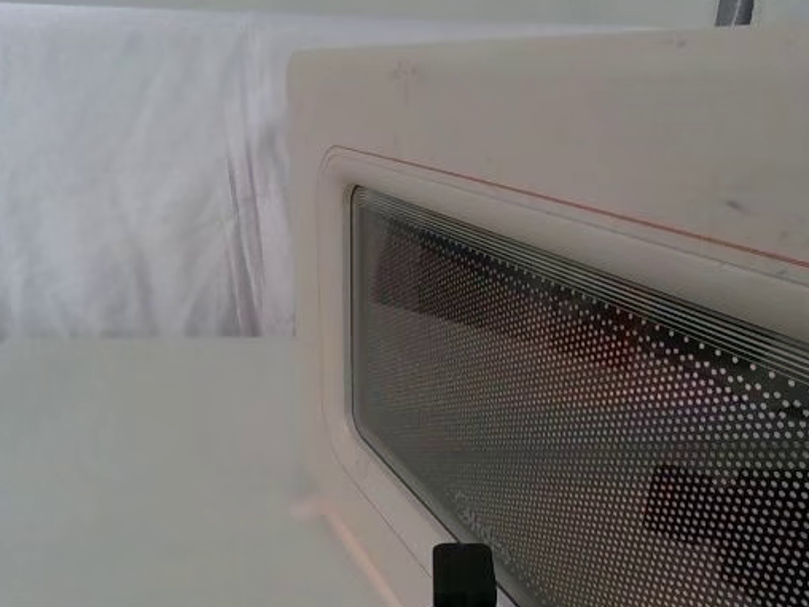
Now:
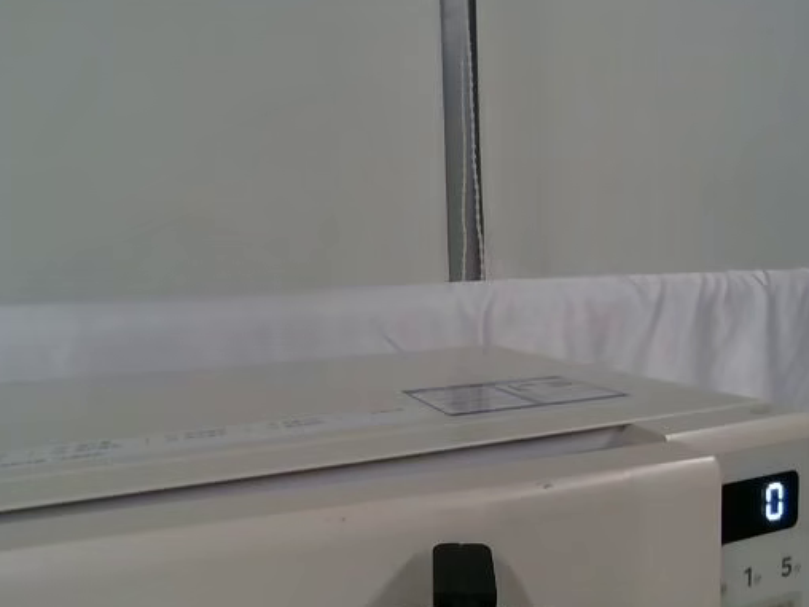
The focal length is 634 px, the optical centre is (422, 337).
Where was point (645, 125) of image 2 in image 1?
out of view
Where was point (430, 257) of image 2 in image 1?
[699, 19]
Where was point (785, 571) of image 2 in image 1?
out of view
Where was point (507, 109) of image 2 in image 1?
out of view
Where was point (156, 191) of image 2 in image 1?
out of view
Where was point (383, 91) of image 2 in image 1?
out of view
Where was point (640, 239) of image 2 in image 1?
out of view
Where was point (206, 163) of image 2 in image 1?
out of view
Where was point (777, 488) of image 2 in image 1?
out of view
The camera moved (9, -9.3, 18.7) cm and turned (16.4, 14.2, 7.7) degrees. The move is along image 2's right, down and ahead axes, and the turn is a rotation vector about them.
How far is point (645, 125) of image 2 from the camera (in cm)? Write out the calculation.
In image 1: out of view, so can't triangulate
Estimated depth: about 87.3 cm
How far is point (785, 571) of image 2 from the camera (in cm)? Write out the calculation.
In image 1: out of view, so can't triangulate
Estimated depth: about 25.1 cm
